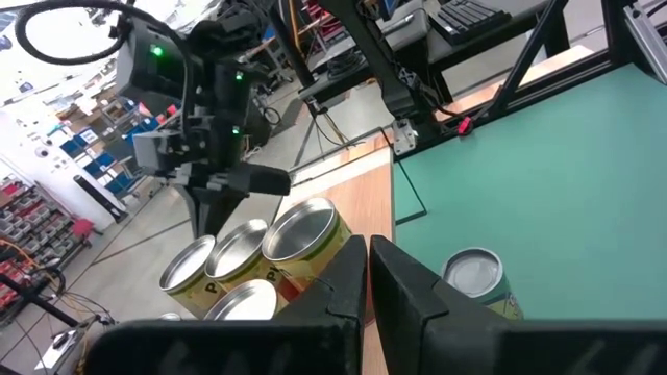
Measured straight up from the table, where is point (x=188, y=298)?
9.4 inches
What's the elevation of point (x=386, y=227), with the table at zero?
5.9 inches
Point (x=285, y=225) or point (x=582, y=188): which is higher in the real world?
Point (x=285, y=225)
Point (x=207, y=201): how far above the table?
10.8 inches
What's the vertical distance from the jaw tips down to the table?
12.1 inches
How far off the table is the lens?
14.8 inches
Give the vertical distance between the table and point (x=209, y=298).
8.9 inches
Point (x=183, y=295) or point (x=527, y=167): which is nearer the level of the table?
Point (x=527, y=167)
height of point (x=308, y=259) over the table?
9.6 inches
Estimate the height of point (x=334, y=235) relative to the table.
9.5 inches
